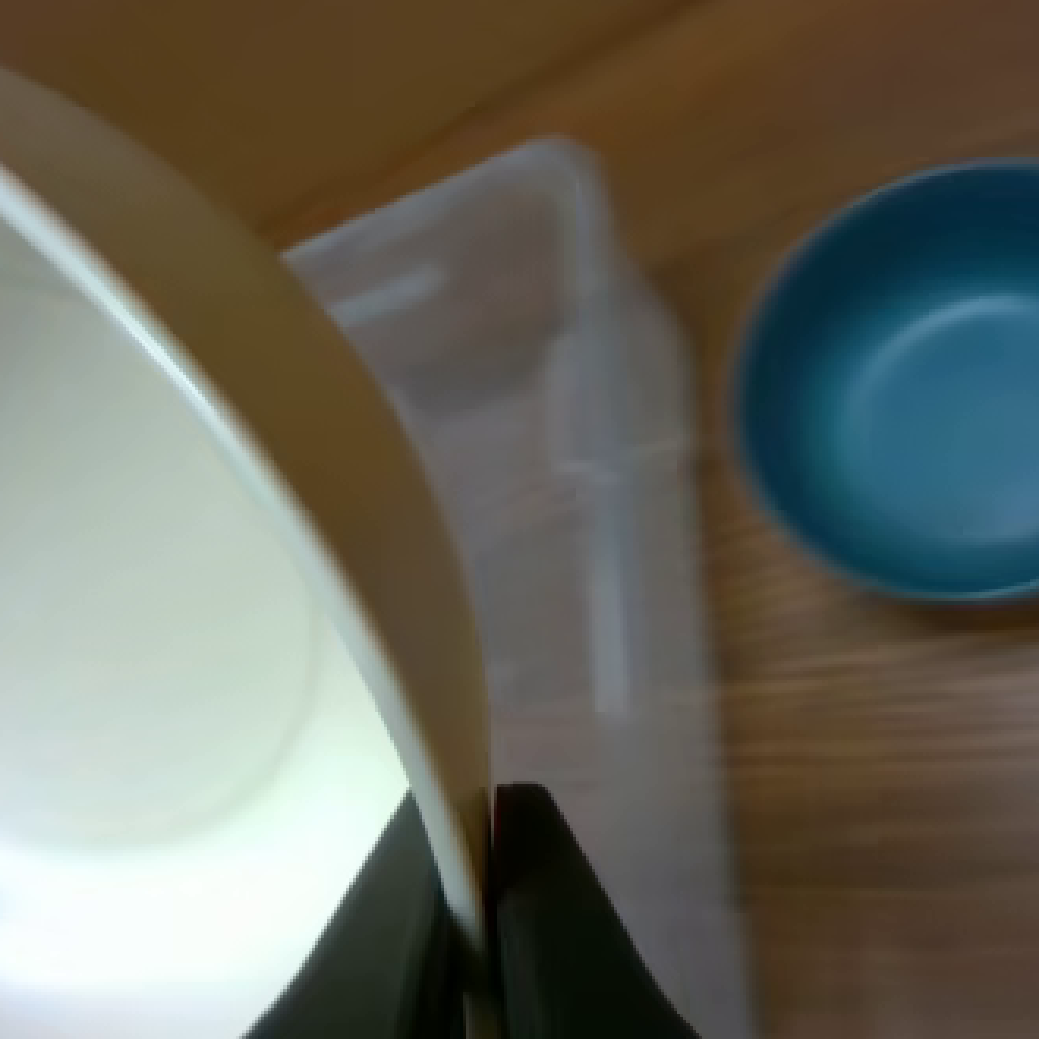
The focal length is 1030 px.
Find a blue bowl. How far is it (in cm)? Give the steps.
Pixel: (996, 376)
Endpoints: (991, 162), (991, 599)
Size in pixels = 599 − 162 = 437 px
Actual size ≈ 16.5 cm
Distance = focal length × actual size ÷ size in pixels = 1030 × 16.5 ÷ 437 = 38.9 cm
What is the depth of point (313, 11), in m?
0.569
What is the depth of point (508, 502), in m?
0.530
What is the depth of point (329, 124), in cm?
64.8
